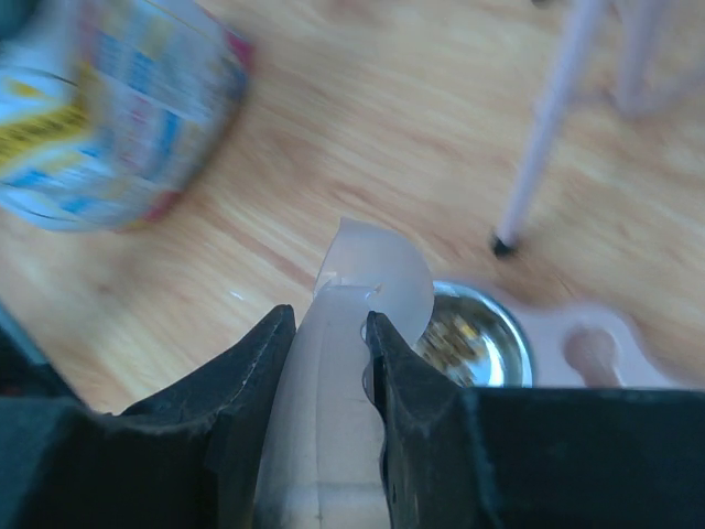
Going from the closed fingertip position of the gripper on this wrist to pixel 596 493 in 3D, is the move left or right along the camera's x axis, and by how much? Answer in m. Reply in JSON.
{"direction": "right", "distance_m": 0.023}

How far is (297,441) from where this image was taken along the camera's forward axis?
0.312 ft

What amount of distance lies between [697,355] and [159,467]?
39.8cm

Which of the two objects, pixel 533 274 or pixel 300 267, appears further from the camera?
pixel 300 267

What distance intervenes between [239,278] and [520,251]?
11.13 inches

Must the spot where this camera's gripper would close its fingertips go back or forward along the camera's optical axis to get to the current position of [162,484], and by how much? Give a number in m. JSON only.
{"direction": "back", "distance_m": 0.097}

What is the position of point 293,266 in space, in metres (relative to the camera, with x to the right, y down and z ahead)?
(-0.060, 0.002, 0.480)

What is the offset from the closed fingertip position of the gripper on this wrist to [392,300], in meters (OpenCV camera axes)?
(0.021, -0.005, 0.017)

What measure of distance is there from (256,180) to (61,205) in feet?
0.622

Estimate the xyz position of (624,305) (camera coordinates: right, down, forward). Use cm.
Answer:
(20.9, 3.2, 36.3)

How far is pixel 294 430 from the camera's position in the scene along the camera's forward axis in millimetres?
98

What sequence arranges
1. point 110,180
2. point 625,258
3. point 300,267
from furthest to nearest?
point 300,267
point 110,180
point 625,258

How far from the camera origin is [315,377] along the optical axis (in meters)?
0.112

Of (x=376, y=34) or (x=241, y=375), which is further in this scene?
(x=376, y=34)

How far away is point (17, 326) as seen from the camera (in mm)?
622

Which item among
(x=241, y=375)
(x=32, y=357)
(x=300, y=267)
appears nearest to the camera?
(x=241, y=375)

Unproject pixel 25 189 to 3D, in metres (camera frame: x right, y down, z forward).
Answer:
(-0.275, -0.063, 0.391)

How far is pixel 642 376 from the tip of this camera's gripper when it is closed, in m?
0.256

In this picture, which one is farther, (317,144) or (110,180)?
(317,144)

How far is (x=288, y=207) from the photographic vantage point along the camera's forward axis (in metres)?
0.497

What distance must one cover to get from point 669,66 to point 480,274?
22.8 centimetres

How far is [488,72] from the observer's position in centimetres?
44.3

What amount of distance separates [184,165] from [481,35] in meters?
0.325

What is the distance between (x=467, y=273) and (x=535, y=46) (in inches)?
8.63

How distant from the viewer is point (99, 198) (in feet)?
1.427

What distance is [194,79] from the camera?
43.9 centimetres

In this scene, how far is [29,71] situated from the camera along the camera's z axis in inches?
12.01
